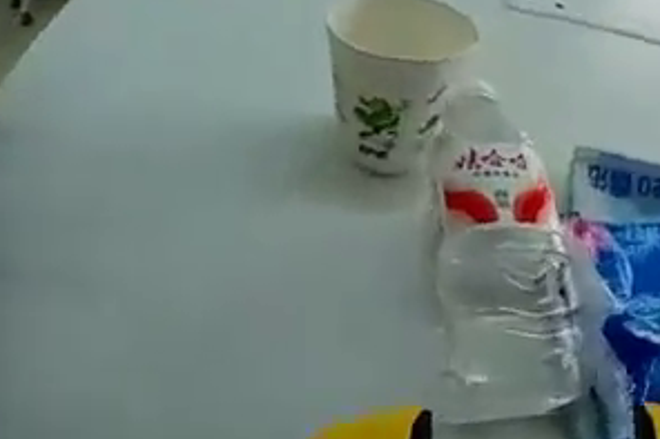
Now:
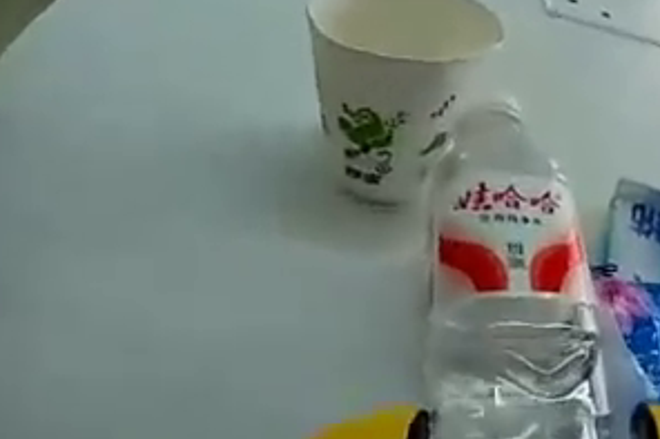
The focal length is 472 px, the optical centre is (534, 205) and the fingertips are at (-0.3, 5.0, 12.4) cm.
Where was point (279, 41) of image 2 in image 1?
[273, 36]
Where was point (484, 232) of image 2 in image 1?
[477, 184]
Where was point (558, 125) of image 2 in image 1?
[526, 102]
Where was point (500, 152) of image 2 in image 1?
[478, 129]
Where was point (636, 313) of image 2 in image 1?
[601, 247]
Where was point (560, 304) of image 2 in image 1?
[537, 231]
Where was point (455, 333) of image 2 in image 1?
[457, 266]
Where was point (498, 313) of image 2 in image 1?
[490, 240]
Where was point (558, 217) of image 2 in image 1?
[531, 172]
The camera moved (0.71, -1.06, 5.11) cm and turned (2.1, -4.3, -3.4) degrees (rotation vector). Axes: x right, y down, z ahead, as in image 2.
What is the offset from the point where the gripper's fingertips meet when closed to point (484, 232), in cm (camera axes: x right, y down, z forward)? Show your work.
Same point in image 1: (477, 184)
Lens distortion: small
Without the rotation = (477, 184) rotated by (-2.1, 4.3, 3.4) degrees = (514, 199)
Shift in y = 199 - 232 = -33 px
Pixels from centre = 199 - 205 = -6 px
Depth = (focal length * move down - pixels from centre * move ahead) / shift = (472 * (-1.06) - (-6) * 5.11) / (-33) = (-500.32 - (-30.66)) / (-33) = -469.66 / (-33) = 14.2 cm
Right of the camera = (x - centre x) * depth / focal length = (484 - 534) * 14.2 / 472 = -1.5 cm
Down from the camera = (y - centre y) * depth / focal length = (232 - 205) * 14.2 / 472 = 0.8 cm
From the fingertips = (right, down, depth) - fingertips = (-1.5, 0.8, 14.2) - (-0.3, 5.0, 12.4) = (-1.2, -4.2, 1.8) cm
Between the fingers? no
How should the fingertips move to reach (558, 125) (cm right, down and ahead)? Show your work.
Same point in image 1: (526, 102)
Lens distortion: small
Without the rotation = (526, 102) rotated by (-2.1, 4.3, 3.4) degrees = (567, 121)
Shift in x = 567 - 558 = 9 px, too small to triangulate
Depth by eye ~ 27.8 cm
Right of the camera = (x - centre x) * depth / focal length = (558 - 534) * 27.8 / 472 = 1.4 cm
Down from the camera = (y - centre y) * depth / focal length = (125 - 205) * 27.8 / 472 = -4.7 cm
From the fingertips = (right, down, depth) - fingertips = (1.4, -4.7, 27.8) - (-0.3, 5.0, 12.4) = (1.7, -9.7, 15.4) cm
Between the fingers? no
